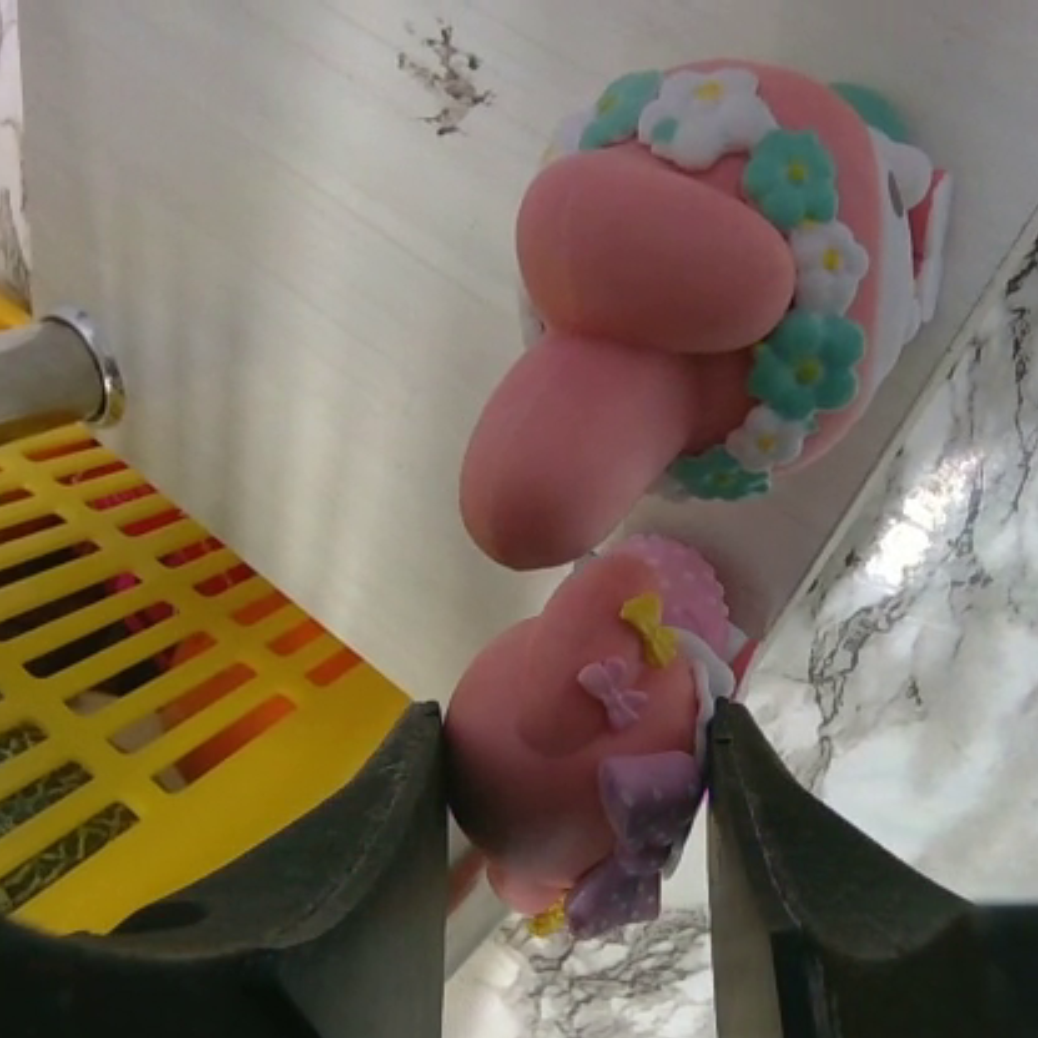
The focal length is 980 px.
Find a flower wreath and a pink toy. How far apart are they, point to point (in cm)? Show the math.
Flower wreath: at (692, 118), depth: about 8.8 cm
Pink toy: at (732, 225), depth: about 8.4 cm
Offset across the image: about 1.2 cm
Depth offset = 8.8 - 8.4 = 0.4 cm
Distance = sqrt(offset across the image^2 + depth offset^2) = sqrt(1.2^2 + 0.4^2) = 1.3 cm
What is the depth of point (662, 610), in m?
0.15
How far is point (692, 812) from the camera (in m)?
0.13
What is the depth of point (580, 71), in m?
0.14
